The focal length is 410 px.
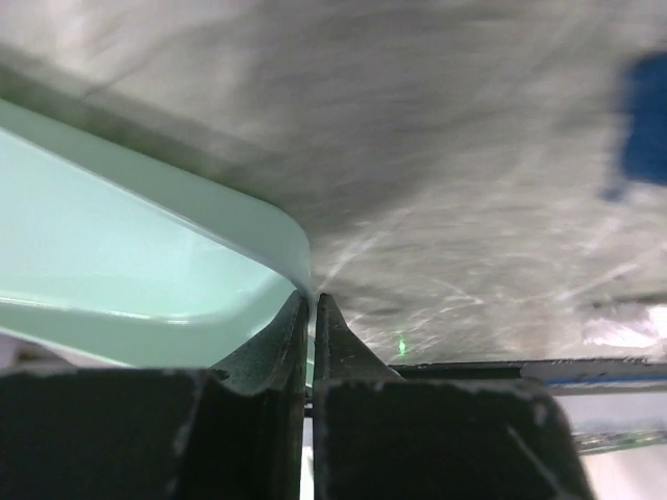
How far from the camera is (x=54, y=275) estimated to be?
0.583 feet

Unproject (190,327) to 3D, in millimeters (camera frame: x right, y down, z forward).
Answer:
(-73, 39, 211)

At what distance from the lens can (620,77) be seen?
4.11 inches

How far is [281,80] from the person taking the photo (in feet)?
0.332

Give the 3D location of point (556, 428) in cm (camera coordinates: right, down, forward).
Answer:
(1.8, 1.4, 3.3)

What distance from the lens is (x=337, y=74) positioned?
0.330 feet

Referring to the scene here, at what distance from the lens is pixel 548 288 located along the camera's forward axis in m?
0.213

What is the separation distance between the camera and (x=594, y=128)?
0.119 metres

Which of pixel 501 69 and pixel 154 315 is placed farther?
pixel 154 315

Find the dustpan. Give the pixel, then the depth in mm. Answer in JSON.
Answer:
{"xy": [125, 261], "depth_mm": 167}

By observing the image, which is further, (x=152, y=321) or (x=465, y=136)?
(x=152, y=321)

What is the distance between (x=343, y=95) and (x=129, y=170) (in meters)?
0.063

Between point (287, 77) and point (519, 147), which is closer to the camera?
point (287, 77)

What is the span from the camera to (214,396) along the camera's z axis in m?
0.036

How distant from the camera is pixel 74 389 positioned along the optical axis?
34 mm

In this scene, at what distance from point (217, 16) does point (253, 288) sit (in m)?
0.116

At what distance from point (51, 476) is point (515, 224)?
16.3 cm

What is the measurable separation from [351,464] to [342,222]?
0.127 m
